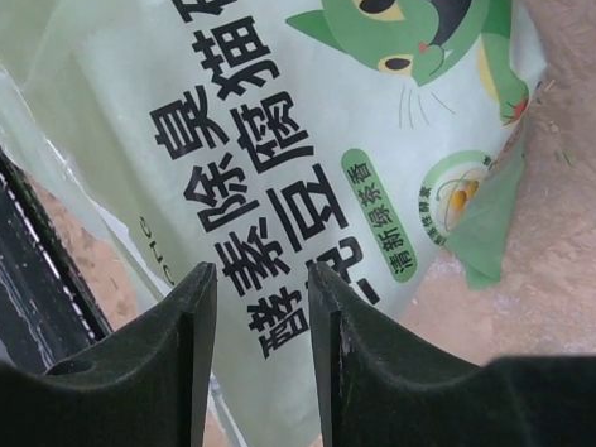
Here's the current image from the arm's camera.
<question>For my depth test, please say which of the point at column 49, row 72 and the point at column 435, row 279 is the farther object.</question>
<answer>The point at column 435, row 279, by depth.</answer>
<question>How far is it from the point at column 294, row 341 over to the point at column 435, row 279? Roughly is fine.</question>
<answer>Somewhere around 150mm.</answer>
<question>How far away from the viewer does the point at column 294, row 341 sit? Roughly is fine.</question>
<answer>189mm.</answer>
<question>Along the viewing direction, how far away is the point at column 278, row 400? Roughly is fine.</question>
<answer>Looks like 186mm.</answer>
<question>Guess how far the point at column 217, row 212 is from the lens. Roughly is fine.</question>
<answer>173mm, roughly.</answer>
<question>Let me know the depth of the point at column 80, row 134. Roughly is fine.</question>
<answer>The point at column 80, row 134 sits about 156mm away.</answer>
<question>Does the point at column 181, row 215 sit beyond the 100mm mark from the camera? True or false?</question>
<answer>True</answer>
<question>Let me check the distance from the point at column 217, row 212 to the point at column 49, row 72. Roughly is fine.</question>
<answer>About 71mm apart.</answer>
